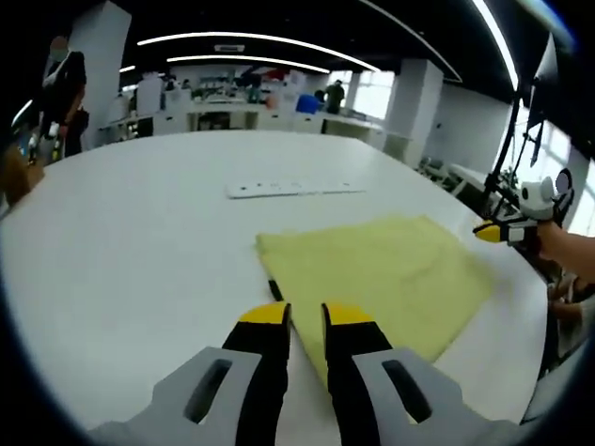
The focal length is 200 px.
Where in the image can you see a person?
(62, 92)

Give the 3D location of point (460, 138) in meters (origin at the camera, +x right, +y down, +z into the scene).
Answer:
(3.427, -1.785, 2.875)

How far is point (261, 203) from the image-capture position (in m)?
0.328

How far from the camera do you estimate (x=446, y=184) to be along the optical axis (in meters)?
1.977

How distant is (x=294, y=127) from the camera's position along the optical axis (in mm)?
2105

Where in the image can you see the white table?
(137,243)

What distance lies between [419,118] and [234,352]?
13.997 ft

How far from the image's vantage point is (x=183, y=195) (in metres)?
0.312

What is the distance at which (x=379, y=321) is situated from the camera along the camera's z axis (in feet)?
0.567

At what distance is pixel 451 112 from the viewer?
112.51 inches

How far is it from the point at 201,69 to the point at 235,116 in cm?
233.3

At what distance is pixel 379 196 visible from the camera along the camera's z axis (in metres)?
0.425

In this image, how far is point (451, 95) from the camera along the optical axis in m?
2.697

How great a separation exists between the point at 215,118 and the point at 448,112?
5.271 metres

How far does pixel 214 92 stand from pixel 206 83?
46.8 cm

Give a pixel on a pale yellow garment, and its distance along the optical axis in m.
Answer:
(387, 275), 0.228 m

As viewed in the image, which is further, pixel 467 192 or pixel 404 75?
pixel 404 75

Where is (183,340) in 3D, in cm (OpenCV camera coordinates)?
(-10.1, 10.3, 13.1)

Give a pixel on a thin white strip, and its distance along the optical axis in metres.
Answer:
[297, 190], 0.382 metres

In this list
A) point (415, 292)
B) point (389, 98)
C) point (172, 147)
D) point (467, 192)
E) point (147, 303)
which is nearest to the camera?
point (147, 303)

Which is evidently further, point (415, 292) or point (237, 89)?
point (237, 89)
